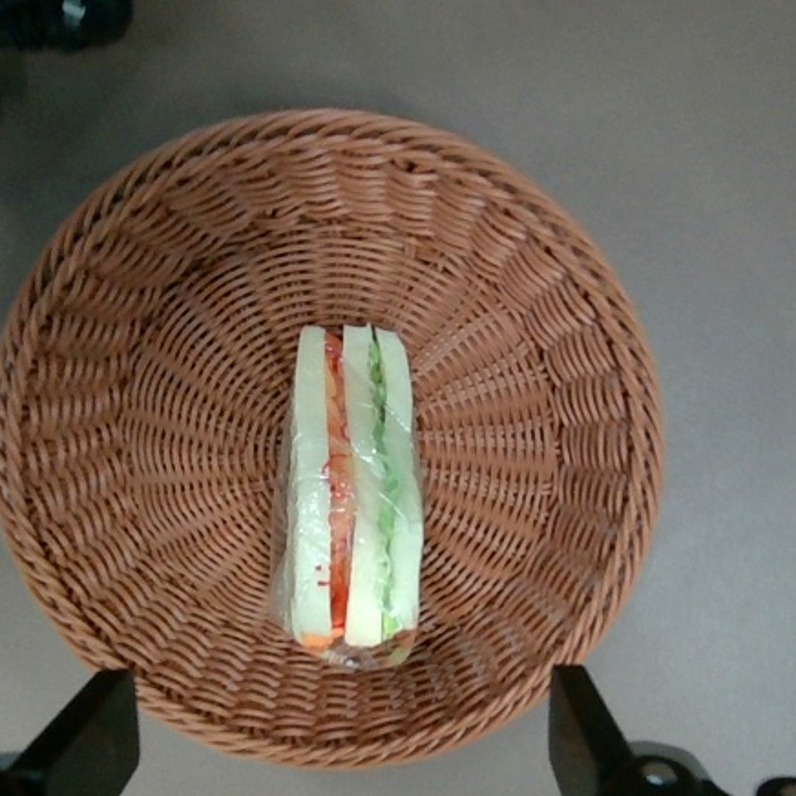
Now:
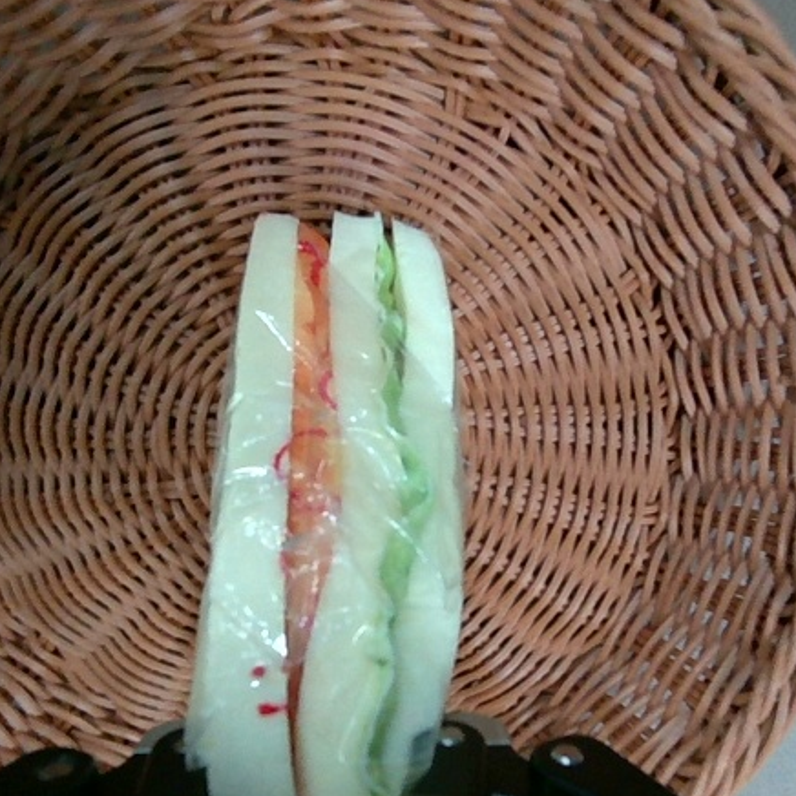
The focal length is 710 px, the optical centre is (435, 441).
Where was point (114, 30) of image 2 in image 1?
[213, 229]
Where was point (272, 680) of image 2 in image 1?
[324, 571]
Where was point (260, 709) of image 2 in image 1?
[318, 583]
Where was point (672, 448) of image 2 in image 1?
[558, 447]
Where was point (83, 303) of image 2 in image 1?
[202, 382]
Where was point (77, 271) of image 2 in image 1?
[197, 363]
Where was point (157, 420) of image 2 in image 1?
[247, 447]
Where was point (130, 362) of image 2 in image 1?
[230, 414]
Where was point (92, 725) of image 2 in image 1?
[216, 628]
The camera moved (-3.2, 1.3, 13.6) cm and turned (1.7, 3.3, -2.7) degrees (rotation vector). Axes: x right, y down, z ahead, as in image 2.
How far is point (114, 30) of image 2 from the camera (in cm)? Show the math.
In image 1: (213, 229)
Lens distortion: small
With the camera's turn undone = (213, 229) rotated by (-1.7, -3.3, 2.7) degrees = (179, 237)
Parallax in y = 237 − 30 = 207 px
Pixels from centre = 237 − 441 = -204 px
Depth = (focal length × move down − pixels from centre × move ahead) ÷ parallax = (710 × 1.3 − (-204) × 13.6) ÷ 207 = (923 − (-2774.4)) ÷ 207 = 3697.4 ÷ 207 = 17.9 cm
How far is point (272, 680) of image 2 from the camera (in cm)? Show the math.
In image 1: (324, 571)
Lens distortion: small
With the camera's turn undone = (324, 571) rotated by (-1.7, -3.3, 2.7) degrees = (274, 588)
Parallax in y = 588 − 680 = -92 px
Pixels from centre = 588 − 441 = 147 px
Depth = (focal length × move down − pixels from centre × move ahead) ÷ parallax = (710 × 1.3 − 147 × 13.6) ÷ (-92) = (923 − 1999.2) ÷ (-92) = -1076.2 ÷ (-92) = 11.7 cm
